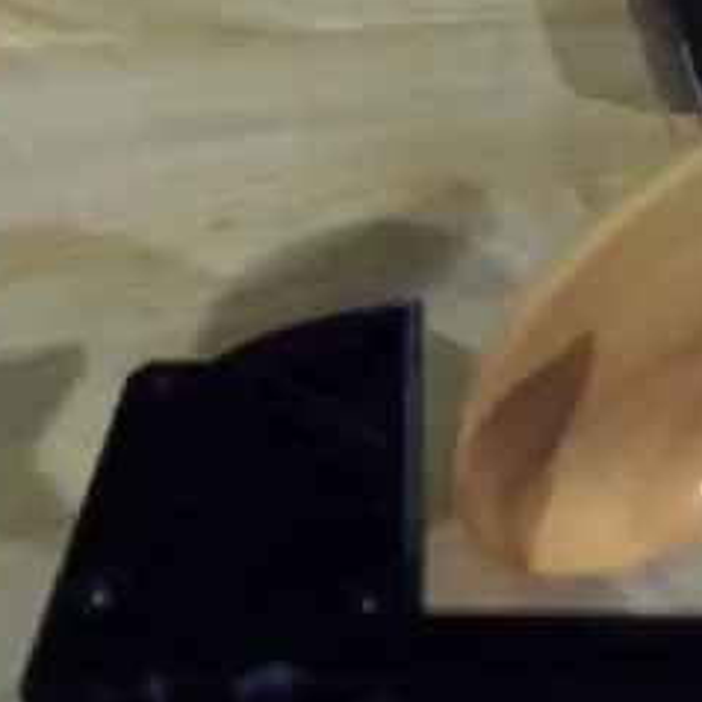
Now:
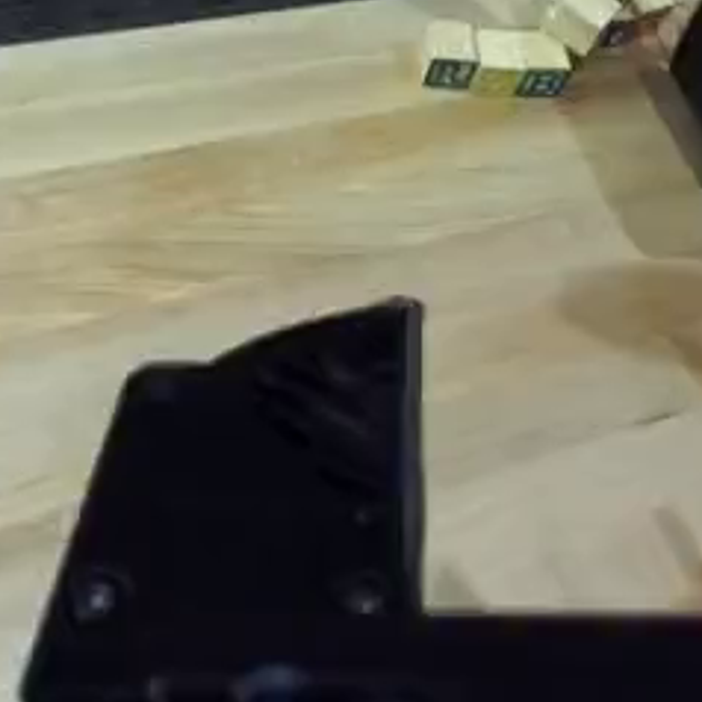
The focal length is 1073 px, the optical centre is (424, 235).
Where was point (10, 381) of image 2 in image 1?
out of view
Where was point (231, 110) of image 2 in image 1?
out of view
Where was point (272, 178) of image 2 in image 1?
out of view
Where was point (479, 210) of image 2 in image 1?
[402, 2]
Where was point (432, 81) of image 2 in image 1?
out of view
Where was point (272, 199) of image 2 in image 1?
out of view
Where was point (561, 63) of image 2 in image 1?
out of view
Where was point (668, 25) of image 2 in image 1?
out of view
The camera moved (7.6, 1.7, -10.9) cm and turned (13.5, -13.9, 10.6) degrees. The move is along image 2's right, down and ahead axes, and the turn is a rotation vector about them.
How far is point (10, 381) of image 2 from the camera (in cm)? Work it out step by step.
Match in image 1: out of view, so can't triangulate
Depth ~ 52.1 cm
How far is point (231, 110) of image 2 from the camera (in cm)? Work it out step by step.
Match in image 1: out of view, so can't triangulate
Depth ~ 63.2 cm
